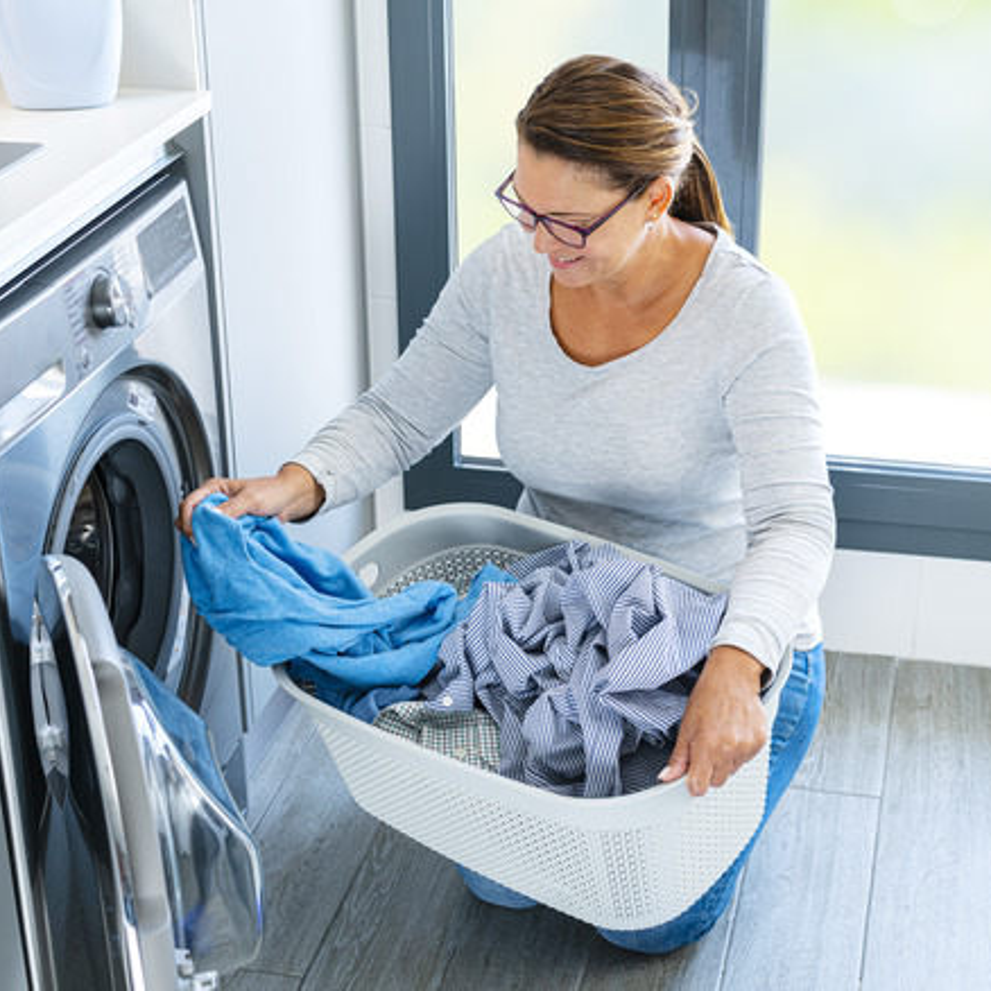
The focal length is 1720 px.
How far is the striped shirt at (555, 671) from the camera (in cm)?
165.8
